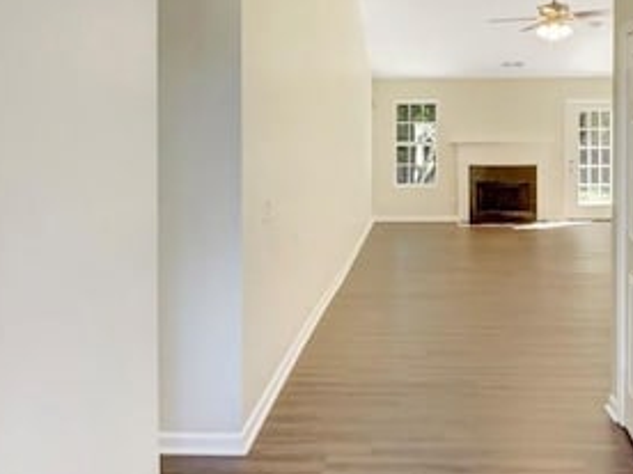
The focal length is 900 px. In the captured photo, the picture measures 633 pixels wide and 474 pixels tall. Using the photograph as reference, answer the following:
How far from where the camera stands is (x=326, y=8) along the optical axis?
7.25m

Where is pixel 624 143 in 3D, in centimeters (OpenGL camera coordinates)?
(147, 45, -416)

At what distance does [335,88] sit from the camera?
8097 millimetres

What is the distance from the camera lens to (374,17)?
11.4 meters

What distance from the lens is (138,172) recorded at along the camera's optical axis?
102 inches

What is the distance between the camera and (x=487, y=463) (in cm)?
387

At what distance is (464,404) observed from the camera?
15.6ft

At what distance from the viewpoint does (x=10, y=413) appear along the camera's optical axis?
5.96 feet

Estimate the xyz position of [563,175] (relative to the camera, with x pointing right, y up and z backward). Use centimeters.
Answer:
(406, 102, -1444)

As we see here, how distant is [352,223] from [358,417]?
5.60 metres

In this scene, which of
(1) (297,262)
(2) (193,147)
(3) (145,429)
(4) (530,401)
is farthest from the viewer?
(1) (297,262)

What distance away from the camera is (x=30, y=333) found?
189 centimetres

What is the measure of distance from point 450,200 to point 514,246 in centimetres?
359

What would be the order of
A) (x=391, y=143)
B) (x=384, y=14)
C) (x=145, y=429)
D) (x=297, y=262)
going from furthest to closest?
(x=391, y=143)
(x=384, y=14)
(x=297, y=262)
(x=145, y=429)

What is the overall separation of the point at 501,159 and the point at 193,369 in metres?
11.1

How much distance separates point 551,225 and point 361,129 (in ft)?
13.5

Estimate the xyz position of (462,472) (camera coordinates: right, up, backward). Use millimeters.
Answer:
(623, -1003, -3776)

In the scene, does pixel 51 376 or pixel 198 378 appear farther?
pixel 198 378

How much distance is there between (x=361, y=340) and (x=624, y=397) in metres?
2.38

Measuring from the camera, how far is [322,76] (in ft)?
23.0

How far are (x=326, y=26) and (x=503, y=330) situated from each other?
9.29ft

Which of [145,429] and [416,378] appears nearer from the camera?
[145,429]
